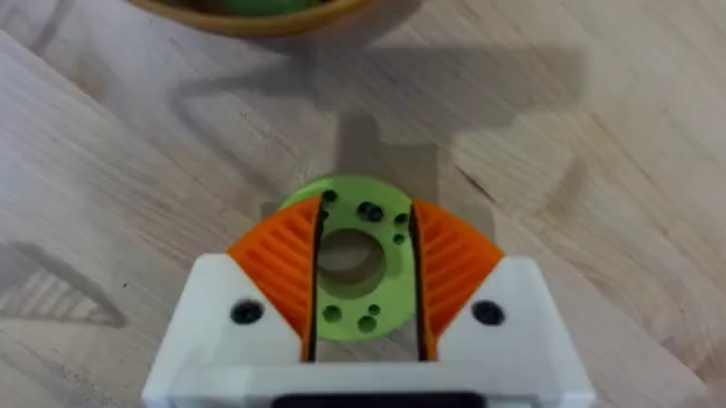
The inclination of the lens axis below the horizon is 76°.
